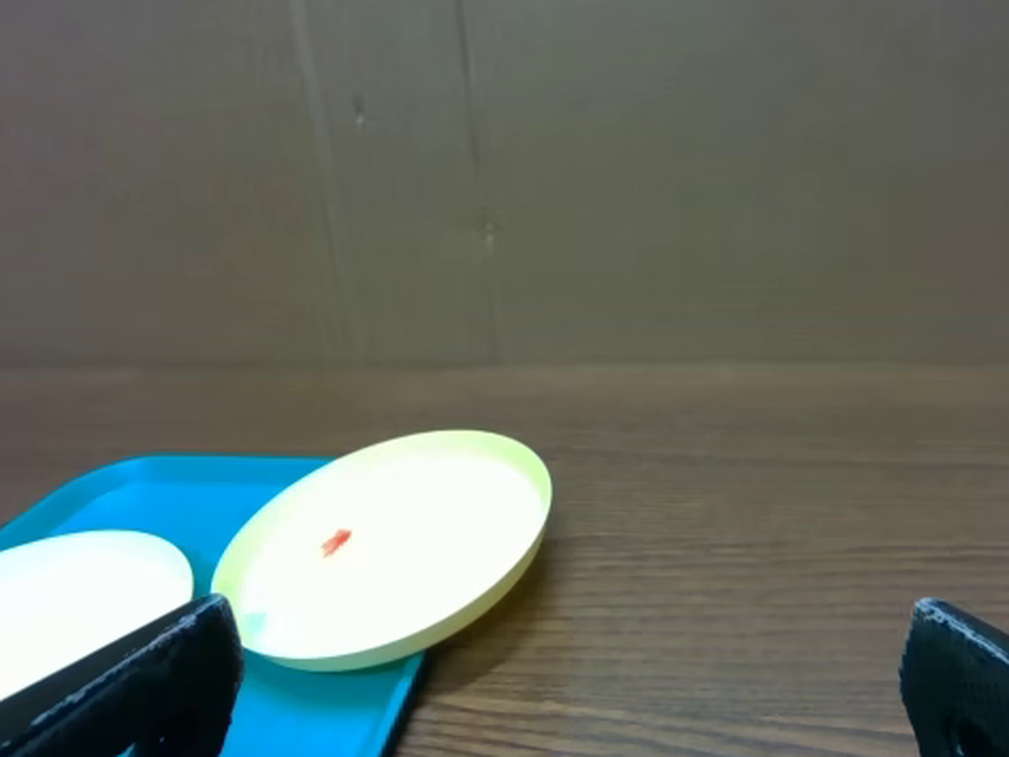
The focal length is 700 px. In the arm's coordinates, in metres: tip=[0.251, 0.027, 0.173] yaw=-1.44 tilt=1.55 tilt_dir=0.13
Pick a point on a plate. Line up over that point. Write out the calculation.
Plate: at (387, 551)
Going straight down, the gripper lands: below the picture
Offset right in the picture ≈ -0.116 m
Offset up in the picture ≈ 0.241 m
Picture right, in the arm's axes = (cos(yaw), sin(yaw)) = (cos(-1.44), sin(-1.44)) = (0.130, -0.991)
Picture up, in the arm's axes = (-sin(yaw), cos(yaw)) = (0.991, 0.130)
Move = offset right * picture right + offset up * picture up = -0.116 * (0.130, -0.991) + 0.241 * (0.991, 0.130) = (0.224, 0.146) m
Goal = tip + move = (0.251, 0.027) + (0.224, 0.146) = (0.475, 0.173) m
Length of the move = sqrt(0.224^2 + 0.146^2) = 0.267 m
Lined up before the move (within 0.02 m)? 0.267 >= 0.02, so no
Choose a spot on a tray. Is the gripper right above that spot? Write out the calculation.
Tray: at (310, 717)
Going straight down, the gripper lands: below the picture
Offset right in the picture ≈ -0.126 m
Offset up in the picture ≈ 0.137 m
Picture right, in the arm's axes = (cos(yaw), sin(yaw)) = (cos(-1.44), sin(-1.44)) = (0.130, -0.991)
Picture up, in the arm's axes = (-sin(yaw), cos(yaw)) = (0.991, 0.130)
Move = offset right * picture right + offset up * picture up = -0.126 * (0.130, -0.991) + 0.137 * (0.991, 0.130) = (0.119, 0.143) m
Goal = tip + move = (0.251, 0.027) + (0.119, 0.143) = (0.370, 0.170) m
Length of the move = sqrt(0.119^2 + 0.143^2) = 0.186 m
Lined up (within 0.02 m)? 0.186 >= 0.02, so no
